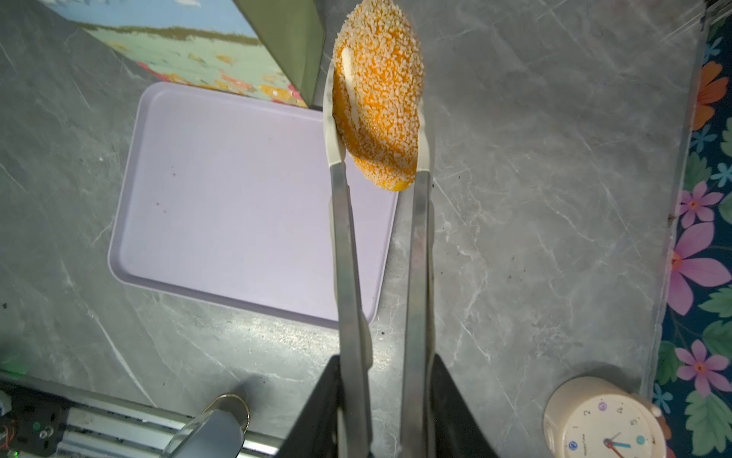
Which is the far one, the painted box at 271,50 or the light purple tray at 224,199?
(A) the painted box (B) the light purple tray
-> B
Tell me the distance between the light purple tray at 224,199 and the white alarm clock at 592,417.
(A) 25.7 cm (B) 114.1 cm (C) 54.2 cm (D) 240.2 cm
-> C
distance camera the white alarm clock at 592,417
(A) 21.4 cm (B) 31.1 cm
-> B
